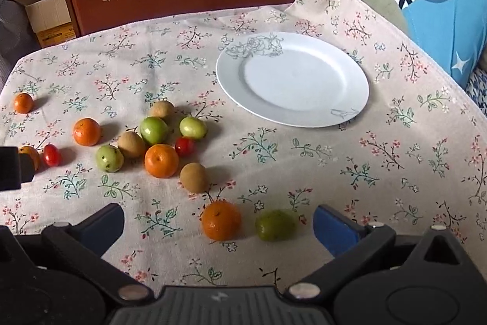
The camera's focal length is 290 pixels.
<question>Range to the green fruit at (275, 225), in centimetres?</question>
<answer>roughly 22.0 cm</answer>
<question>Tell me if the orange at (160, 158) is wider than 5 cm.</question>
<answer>no</answer>
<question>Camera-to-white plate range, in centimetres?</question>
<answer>roughly 37.5 cm</answer>
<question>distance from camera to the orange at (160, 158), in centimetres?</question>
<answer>roughly 26.7 cm</answer>
